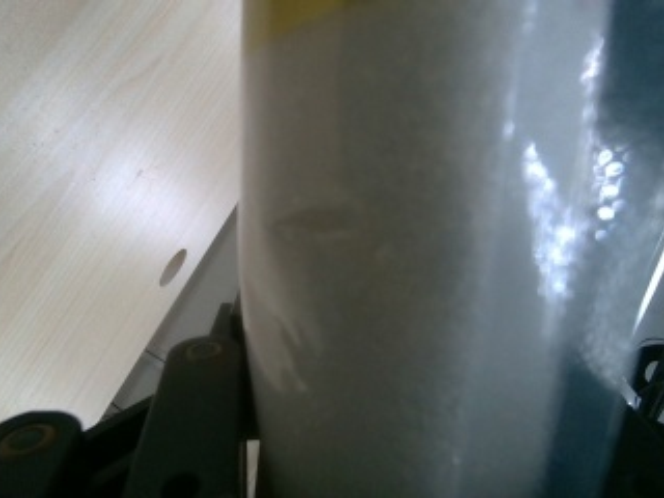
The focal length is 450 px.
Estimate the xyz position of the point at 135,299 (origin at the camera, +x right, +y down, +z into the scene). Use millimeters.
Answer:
(-205, 53, 459)

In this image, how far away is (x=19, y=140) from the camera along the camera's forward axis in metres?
0.204

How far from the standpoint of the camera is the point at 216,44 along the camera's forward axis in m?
0.341

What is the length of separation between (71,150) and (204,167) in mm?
208

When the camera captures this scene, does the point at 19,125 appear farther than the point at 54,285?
No

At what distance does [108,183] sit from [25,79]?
0.368 ft

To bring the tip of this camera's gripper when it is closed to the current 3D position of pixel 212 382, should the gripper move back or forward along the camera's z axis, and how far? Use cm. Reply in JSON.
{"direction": "back", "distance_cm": 4.2}

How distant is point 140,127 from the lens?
0.984ft

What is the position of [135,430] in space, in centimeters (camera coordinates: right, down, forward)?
(-3.1, 2.9, 6.9)

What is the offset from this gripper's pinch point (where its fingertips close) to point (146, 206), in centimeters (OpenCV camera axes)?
(-15.9, -4.2, 25.8)

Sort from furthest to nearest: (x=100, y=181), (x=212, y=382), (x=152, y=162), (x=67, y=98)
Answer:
(x=152, y=162)
(x=100, y=181)
(x=67, y=98)
(x=212, y=382)

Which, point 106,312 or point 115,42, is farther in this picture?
point 106,312

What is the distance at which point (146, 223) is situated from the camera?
38.7cm

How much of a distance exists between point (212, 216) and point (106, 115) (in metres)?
0.308

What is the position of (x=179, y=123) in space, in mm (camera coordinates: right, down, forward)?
(-121, -100, 351)

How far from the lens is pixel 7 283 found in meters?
0.248

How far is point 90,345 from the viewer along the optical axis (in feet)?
1.337

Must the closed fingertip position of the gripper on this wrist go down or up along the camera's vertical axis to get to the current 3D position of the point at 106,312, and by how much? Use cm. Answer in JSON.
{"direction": "down", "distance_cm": 5.2}

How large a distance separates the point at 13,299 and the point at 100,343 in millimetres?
180

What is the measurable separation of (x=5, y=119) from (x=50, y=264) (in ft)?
0.392

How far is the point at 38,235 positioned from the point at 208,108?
18.6 centimetres

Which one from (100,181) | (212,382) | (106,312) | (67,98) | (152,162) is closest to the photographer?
(212,382)

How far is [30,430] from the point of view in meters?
0.059

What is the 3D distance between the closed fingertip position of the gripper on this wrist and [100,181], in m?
0.239

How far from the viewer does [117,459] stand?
0.066 metres

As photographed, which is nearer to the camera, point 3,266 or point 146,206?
point 3,266

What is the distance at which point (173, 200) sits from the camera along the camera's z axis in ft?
1.370
